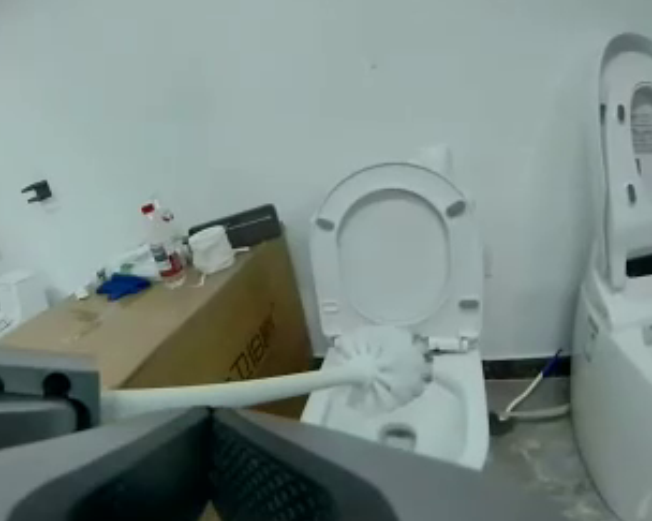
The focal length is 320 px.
depth reading for the surface at 7,204 ... 1437 mm.
estimated depth of the surface at 157,217 ... 719 mm.
the surface at 299,170 z distance from camera ... 995 mm.
